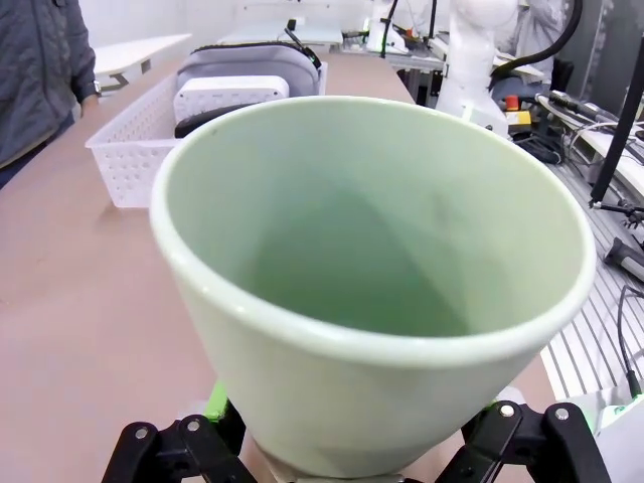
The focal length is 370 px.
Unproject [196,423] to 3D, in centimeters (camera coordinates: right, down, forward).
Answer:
(-3.7, 5.1, 9.4)

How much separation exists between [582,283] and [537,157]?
3.036 ft

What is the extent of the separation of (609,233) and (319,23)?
7.135 feet

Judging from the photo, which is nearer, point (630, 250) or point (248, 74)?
point (248, 74)

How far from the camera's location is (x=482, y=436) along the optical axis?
0.269 ft

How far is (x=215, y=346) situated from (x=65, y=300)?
247 millimetres

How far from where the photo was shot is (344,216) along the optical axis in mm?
124

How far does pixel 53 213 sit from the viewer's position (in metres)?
0.314

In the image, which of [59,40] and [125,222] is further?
[59,40]

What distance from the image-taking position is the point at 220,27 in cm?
292.0

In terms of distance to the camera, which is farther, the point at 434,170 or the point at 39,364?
the point at 39,364

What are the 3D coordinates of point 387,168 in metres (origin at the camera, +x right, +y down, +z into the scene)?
(0.021, -0.025, 0.113)

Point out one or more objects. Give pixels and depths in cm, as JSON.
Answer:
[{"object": "cup", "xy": [372, 302], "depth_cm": 14.1}]

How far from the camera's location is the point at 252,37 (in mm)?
1575

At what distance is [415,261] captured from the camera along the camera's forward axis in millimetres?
125

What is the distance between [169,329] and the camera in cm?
22.4

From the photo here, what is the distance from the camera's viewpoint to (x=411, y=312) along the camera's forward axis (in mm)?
136

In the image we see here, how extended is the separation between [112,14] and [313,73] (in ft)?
8.189
